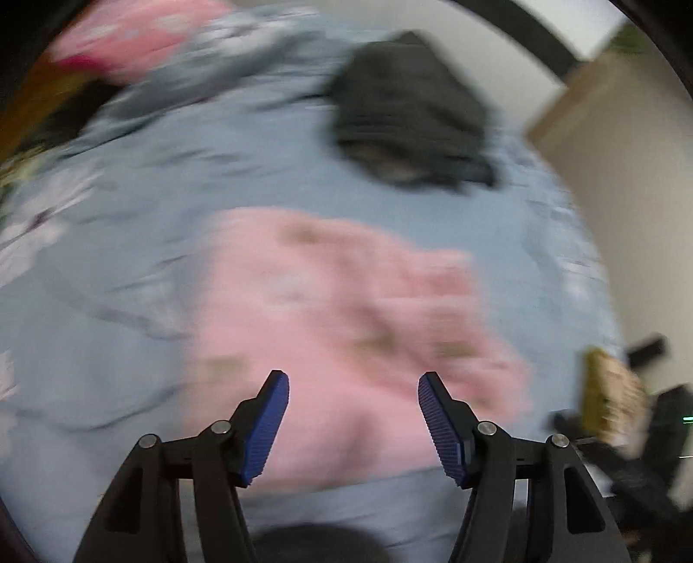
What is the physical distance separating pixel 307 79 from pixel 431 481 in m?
0.682

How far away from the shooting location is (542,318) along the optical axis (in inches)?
16.16

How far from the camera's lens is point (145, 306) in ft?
0.702

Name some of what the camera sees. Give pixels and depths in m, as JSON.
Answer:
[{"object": "bed", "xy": [281, 159], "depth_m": 0.331}]

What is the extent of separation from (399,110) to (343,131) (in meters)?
0.091

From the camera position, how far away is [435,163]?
13.80 inches

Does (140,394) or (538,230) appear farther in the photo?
(538,230)

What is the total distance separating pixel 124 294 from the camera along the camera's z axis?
0.677 feet

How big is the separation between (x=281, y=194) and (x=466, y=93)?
1.356ft

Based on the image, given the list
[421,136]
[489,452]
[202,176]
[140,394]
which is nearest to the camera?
[489,452]

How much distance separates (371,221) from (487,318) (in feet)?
0.713

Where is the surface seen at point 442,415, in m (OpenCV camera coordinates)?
(0.033, 0.040, 0.085)

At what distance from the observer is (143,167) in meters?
0.254

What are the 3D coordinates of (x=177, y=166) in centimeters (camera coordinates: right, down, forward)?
(-22.7, -17.9, 26.3)

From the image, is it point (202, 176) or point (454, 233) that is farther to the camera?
point (454, 233)

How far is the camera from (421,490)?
243 millimetres

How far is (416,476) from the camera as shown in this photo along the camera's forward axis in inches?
9.82

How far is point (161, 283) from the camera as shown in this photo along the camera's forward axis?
9.04 inches
